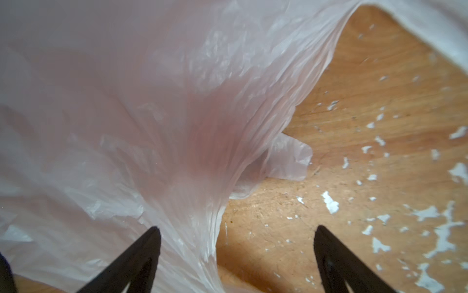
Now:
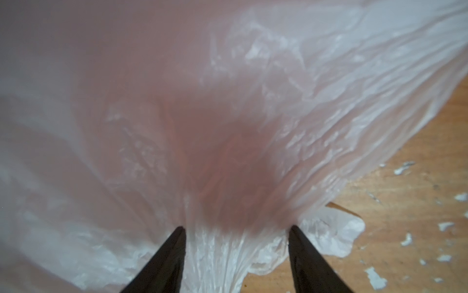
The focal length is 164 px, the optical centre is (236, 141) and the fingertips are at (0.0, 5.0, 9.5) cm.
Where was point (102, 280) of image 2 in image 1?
[110, 210]
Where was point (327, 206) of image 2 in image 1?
[286, 135]
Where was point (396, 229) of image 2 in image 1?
[336, 154]
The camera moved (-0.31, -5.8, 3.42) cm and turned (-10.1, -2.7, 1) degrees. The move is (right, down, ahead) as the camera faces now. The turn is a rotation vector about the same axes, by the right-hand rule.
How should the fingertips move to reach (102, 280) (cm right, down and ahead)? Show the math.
In image 1: (110, 210)
Lens distortion: small
With the camera's turn undone = (110, 210) rotated by (10.1, 2.7, -1) degrees = (129, 178)
Parallax in y = 178 - 280 = -102 px
Pixels from centre = 178 - 141 = 37 px
Depth = (focal length × move down - pixels from centre × move ahead) / parallax = (164 × (-5.8) - 37 × 3.42) / (-102) = (-951.2 - 126.54) / (-102) = -1077.74 / (-102) = 10.6 cm
Right of the camera ≈ -8.7 cm
Down from the camera ≈ 8.4 cm
From the fingertips = (right, down, depth) - fingertips = (-8.7, 8.4, 10.6) - (0.0, 5.0, 9.5) = (-8.7, 3.4, 1.1) cm
Between the fingers? no
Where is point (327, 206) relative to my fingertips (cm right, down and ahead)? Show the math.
In image 1: (286, 135)
Lens distortion: small
With the camera's turn undone = (286, 135) rotated by (10.1, 2.7, -1) degrees = (295, 104)
Parallax in y = 104 - 206 = -102 px
Pixels from centre = 104 - 141 = -37 px
Depth = (focal length × move down - pixels from centre × move ahead) / parallax = (164 × (-5.8) - (-37) × 3.42) / (-102) = (-951.2 - (-126.54)) / (-102) = -824.66 / (-102) = 8.1 cm
Right of the camera ≈ 4.5 cm
Down from the camera ≈ 3.0 cm
From the fingertips = (right, down, depth) - fingertips = (4.5, 3.0, 8.1) - (0.0, 5.0, 9.5) = (4.5, -2.0, -1.4) cm
Between the fingers? no
